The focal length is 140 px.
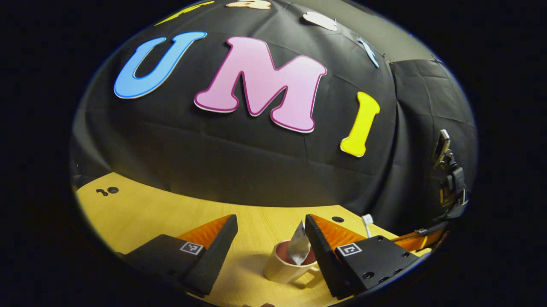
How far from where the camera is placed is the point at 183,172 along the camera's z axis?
341 millimetres

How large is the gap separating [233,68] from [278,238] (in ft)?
1.74

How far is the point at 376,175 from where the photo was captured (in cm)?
59.2

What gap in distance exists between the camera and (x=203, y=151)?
340 mm

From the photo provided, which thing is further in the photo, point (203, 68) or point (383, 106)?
point (383, 106)

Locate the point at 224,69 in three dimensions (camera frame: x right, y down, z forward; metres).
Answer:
(-0.129, -0.268, 0.283)

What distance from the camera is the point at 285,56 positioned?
31.8 cm

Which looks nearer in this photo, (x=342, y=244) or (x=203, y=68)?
(x=342, y=244)

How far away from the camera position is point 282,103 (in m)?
0.36

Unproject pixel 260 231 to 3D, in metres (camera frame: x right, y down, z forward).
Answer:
(-0.032, 0.224, 0.310)

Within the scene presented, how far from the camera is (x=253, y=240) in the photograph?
0.27 metres

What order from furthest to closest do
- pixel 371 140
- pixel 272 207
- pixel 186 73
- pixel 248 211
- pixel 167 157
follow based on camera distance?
pixel 371 140 > pixel 272 207 > pixel 248 211 > pixel 167 157 > pixel 186 73

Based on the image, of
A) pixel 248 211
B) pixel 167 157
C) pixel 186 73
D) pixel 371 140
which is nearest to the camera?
pixel 186 73

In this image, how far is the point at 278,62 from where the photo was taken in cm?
32.0

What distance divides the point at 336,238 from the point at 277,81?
0.41 meters

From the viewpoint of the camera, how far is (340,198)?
55.4 cm

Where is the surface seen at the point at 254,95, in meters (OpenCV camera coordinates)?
(-0.048, -0.188, 0.334)

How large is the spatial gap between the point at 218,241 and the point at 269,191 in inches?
14.03

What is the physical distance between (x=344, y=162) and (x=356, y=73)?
449 millimetres

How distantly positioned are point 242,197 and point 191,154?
219 mm

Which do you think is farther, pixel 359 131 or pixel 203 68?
pixel 359 131

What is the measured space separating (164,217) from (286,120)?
1.498 feet

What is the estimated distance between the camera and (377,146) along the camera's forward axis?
535 mm
